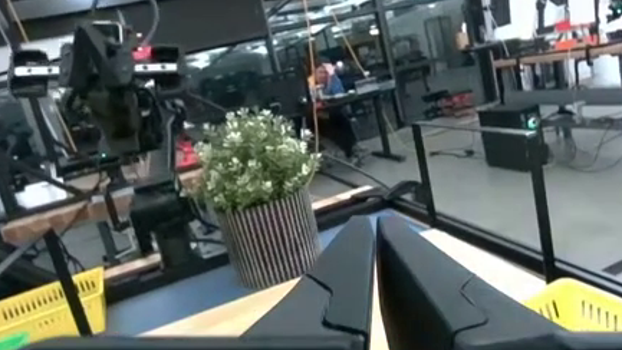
Could you check if the spot at pixel (207, 136) is closer to the camera than 150 cm? Yes.
whats closer to the camera the spot at pixel (578, 225) or the spot at pixel (28, 297) The spot at pixel (28, 297) is nearer the lens.
What's the camera depth reading for the spot at pixel (155, 299)? Roughly is fine. It's 72 cm away.
When you look at this picture and think about how far things are from the camera, which would you say is nearer, the spot at pixel (604, 220) or the spot at pixel (595, 144)? the spot at pixel (604, 220)
